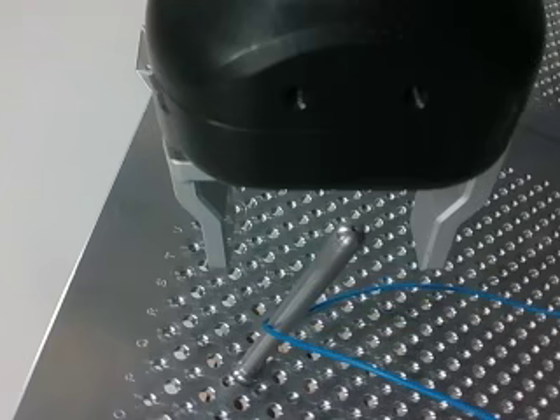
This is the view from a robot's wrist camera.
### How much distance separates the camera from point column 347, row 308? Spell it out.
thirty-six centimetres

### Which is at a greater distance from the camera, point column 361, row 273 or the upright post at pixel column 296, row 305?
point column 361, row 273

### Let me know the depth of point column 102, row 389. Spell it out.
twenty-eight centimetres

